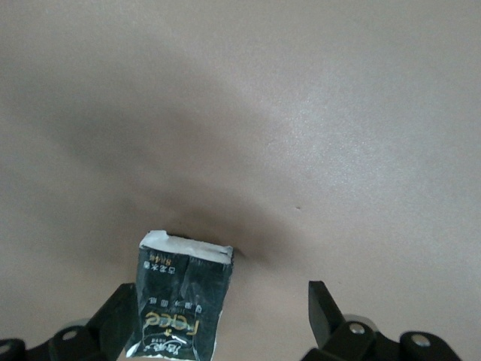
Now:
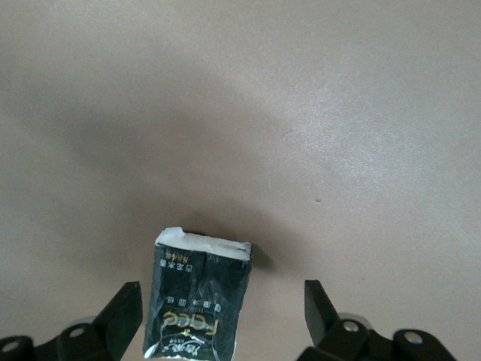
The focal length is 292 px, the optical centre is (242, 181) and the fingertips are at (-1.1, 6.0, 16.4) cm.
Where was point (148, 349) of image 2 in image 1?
[130, 348]
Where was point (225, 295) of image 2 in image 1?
[206, 297]
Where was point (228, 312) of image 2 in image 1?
[208, 313]
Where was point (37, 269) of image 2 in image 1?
[23, 268]
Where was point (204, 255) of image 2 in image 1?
[187, 258]
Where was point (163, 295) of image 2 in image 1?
[146, 296]
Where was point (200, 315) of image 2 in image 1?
[181, 316]
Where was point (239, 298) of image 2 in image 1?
[219, 300]
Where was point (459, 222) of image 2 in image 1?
[430, 231]
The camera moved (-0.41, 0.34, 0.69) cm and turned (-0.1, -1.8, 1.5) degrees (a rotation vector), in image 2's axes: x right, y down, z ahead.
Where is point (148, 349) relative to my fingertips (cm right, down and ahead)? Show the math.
Same point in image 1: (130, 348)
Lens distortion: small
With the camera's turn undone = (130, 348) rotated by (0.1, 1.8, -1.5) degrees = (145, 348)
Parallax in x = 145 - 148 = -3 px, too small to triangulate
Depth ≈ 16.1 cm
Right of the camera = (x - centre x) × depth / focal length = (148 - 242) × 16.1 / 292 = -5.2 cm
Down from the camera = (y - centre y) × depth / focal length = (349 - 181) × 16.1 / 292 = 9.3 cm
From the fingertips = (right, down, depth) - fingertips = (-5.2, 9.3, 16.1) - (-1.1, 6.0, 16.4) = (-4.1, 3.3, -0.3) cm
If I closed now, would that point be between the fingertips? no
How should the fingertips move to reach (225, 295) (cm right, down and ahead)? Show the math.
Same point in image 1: (206, 297)
Lens distortion: small
With the camera's turn undone = (206, 297) rotated by (0.1, 1.8, -1.5) degrees = (218, 297)
Parallax in x = 218 - 225 = -7 px, too small to triangulate
Depth ≈ 15.6 cm
Right of the camera = (x - centre x) × depth / focal length = (225 - 242) × 15.6 / 292 = -0.9 cm
Down from the camera = (y - centre y) × depth / focal length = (295 - 181) × 15.6 / 292 = 6.1 cm
From the fingertips = (right, down, depth) - fingertips = (-0.9, 6.1, 15.6) - (-1.1, 6.0, 16.4) = (0.2, 0.1, -0.8) cm
If I closed now, would that point be between the fingertips? yes
